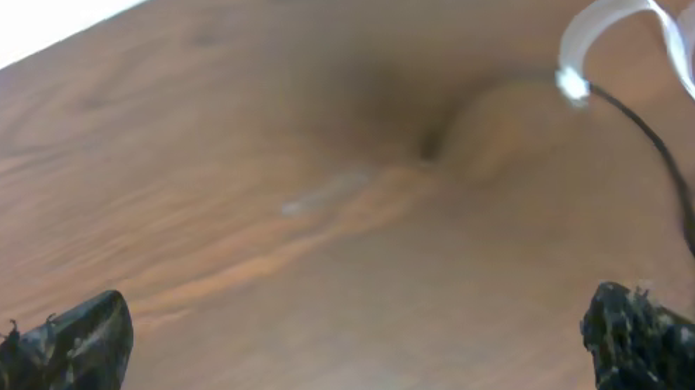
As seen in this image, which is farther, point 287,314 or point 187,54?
point 187,54

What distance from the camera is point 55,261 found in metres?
0.418

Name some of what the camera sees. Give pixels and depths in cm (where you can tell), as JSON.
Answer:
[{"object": "black cable", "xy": [687, 209]}, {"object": "white cable", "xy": [690, 24]}, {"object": "small plug", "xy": [572, 87], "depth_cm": 38.5}]

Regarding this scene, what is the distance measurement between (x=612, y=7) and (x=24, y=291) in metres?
0.592

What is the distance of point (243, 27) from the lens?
1.527ft

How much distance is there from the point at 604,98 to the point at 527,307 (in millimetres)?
188

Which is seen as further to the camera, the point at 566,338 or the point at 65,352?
the point at 566,338

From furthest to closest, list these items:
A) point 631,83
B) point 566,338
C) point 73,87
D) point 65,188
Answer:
1. point 73,87
2. point 65,188
3. point 631,83
4. point 566,338

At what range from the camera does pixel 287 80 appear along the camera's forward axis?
17.16 inches

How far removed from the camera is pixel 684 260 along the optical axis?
0.331 m

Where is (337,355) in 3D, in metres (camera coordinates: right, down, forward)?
(-0.007, 0.121, 0.352)

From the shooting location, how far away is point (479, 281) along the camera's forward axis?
0.351 metres

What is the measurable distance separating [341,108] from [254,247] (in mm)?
146

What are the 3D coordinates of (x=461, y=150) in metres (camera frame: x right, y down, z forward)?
(0.096, -0.038, 0.385)

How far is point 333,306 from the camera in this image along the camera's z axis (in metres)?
0.364

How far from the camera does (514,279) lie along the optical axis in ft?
1.137

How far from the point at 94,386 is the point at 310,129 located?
0.343 metres

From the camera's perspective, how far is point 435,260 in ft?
1.185
